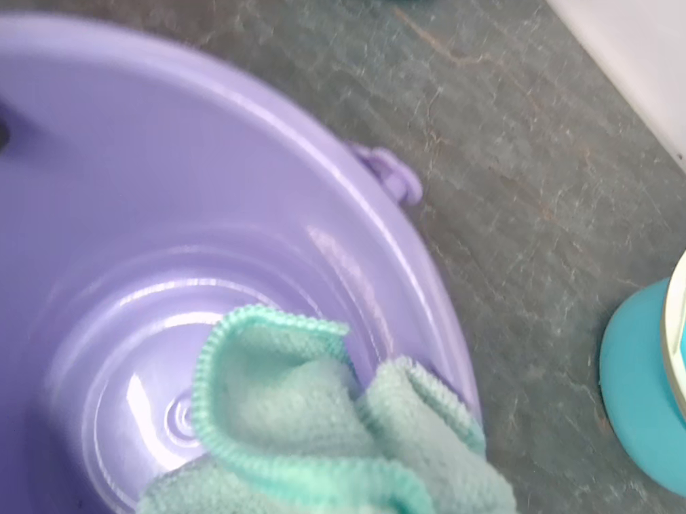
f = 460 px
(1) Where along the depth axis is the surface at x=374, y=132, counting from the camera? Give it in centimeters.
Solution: Depth: 39.4 cm.
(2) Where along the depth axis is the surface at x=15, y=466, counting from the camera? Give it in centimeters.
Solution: Depth: 19.3 cm.
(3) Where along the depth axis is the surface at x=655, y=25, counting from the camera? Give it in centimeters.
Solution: Depth: 49.9 cm.
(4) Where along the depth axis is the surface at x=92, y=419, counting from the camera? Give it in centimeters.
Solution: Depth: 21.2 cm.
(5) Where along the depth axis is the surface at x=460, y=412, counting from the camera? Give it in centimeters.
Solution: Depth: 9.7 cm.
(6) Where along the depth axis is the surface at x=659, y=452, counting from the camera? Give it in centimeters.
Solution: Depth: 30.6 cm.
